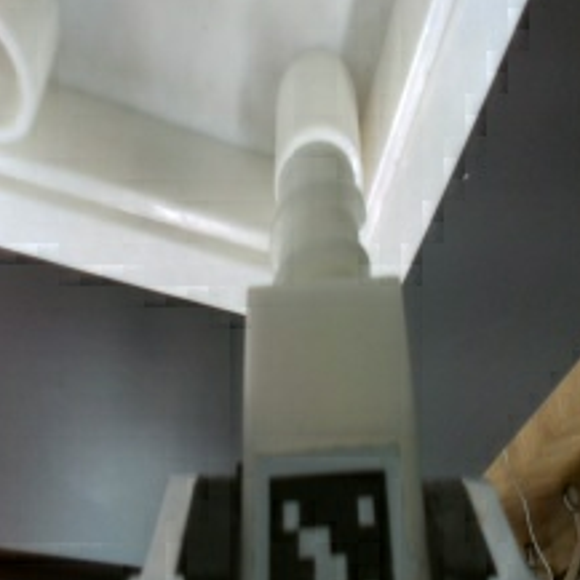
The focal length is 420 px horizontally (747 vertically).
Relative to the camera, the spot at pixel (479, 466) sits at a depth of 336 millimeters.
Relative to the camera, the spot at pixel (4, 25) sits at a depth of 129 millimeters.
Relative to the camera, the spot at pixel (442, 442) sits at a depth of 317 millimeters.
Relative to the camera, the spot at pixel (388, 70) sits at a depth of 159 millimeters.
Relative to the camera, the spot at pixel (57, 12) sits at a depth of 155 millimeters.
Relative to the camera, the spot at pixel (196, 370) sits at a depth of 274 millimeters.
